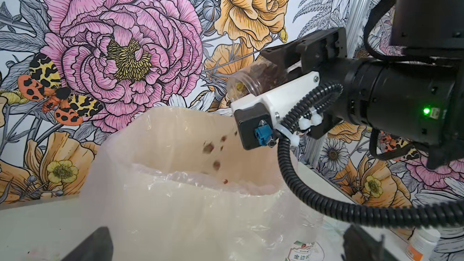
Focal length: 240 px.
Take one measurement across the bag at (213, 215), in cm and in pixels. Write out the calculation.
Actual span: about 22.3 cm
Opposite edges: (85, 215), (296, 215)
Span in pixels = 296 - 85 = 211 px
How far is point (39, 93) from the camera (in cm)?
47.2
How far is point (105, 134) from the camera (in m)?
0.562
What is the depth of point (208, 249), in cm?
22.8
